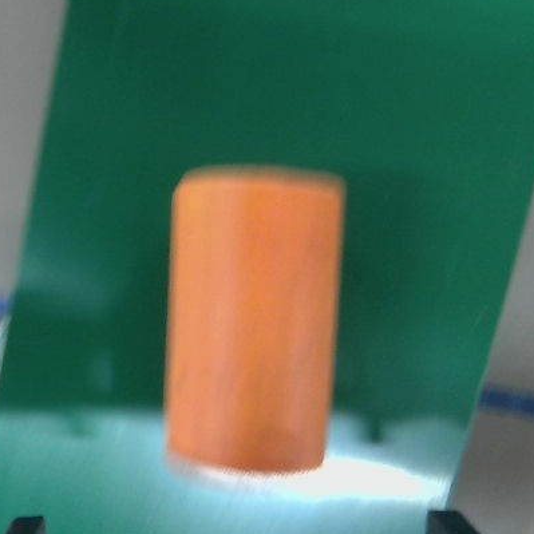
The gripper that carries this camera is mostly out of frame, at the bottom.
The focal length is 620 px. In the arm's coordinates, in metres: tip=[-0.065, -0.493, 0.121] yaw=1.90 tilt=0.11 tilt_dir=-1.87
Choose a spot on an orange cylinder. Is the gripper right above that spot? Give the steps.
Orange cylinder: at (257, 232)
Spot straight below the gripper: (234, 461)
Gap right in the picture ≈ 0.009 m
Gap up in the picture ≈ 0.076 m
Picture right, in the arm's axes = (cos(yaw), sin(yaw)) = (cos(1.90), sin(1.90)) = (-0.323, 0.946)
Picture up, in the arm's axes = (-sin(yaw), cos(yaw)) = (-0.946, -0.323)
Move = gap right × picture right + gap up × picture up = 0.009 × (-0.323, 0.946) + 0.076 × (-0.946, -0.323) = (-0.075, -0.016) m
New position = tip + move = (-0.065, -0.493) + (-0.075, -0.016) = (-0.140, -0.509) m
Length of the move = √((-0.075)² + (-0.016)²) = 0.077 m
Lined up (within 0.02 m)? 0.077 ≥ 0.02, so no
